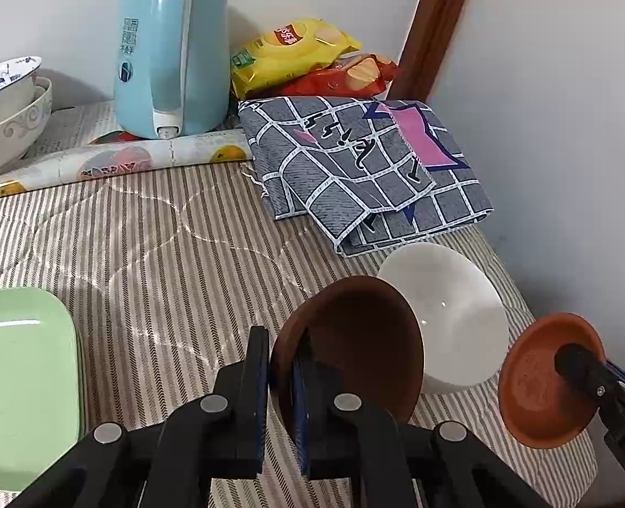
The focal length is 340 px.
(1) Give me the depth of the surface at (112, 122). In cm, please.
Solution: Somewhere near 36.9 cm.
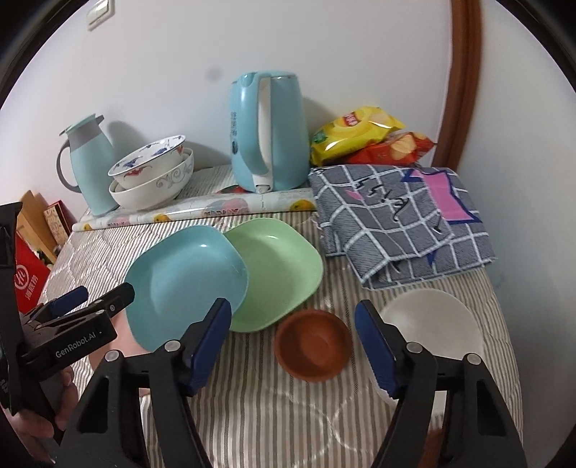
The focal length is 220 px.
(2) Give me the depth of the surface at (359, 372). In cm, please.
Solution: Somewhere near 19.4 cm.
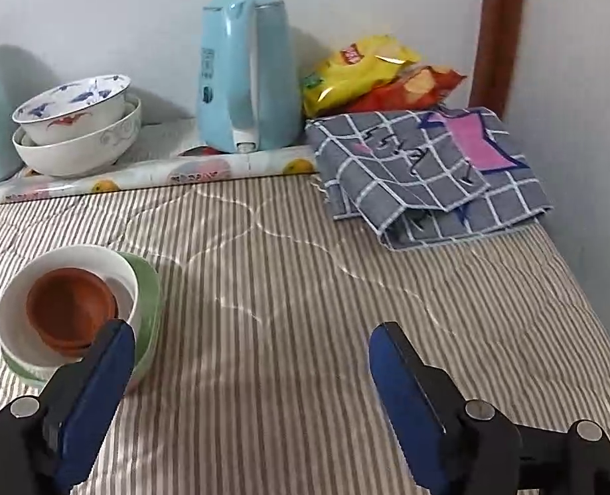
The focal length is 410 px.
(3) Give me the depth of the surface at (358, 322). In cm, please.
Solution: Somewhere near 36.3 cm.
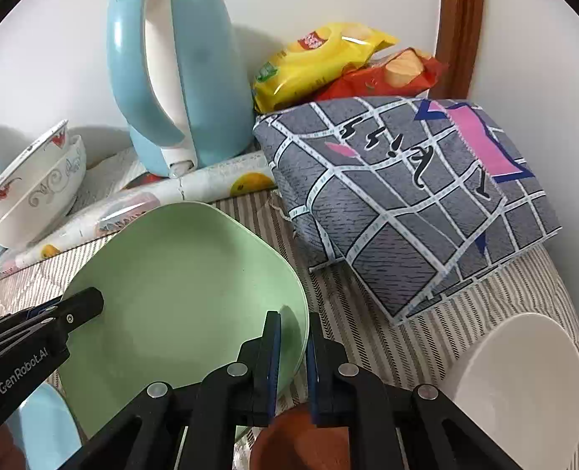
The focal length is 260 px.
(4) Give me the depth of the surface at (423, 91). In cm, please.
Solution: Somewhere near 19.3 cm.
